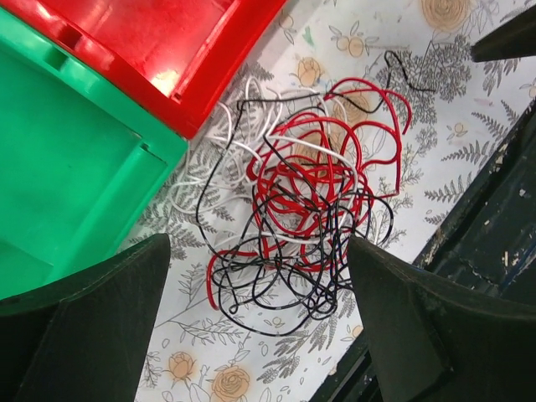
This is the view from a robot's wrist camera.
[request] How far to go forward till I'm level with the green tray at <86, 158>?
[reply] about 7 cm
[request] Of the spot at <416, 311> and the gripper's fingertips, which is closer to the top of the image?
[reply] the gripper's fingertips
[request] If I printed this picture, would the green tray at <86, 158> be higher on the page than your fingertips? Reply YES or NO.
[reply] YES
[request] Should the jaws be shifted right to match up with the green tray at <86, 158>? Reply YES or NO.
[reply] NO
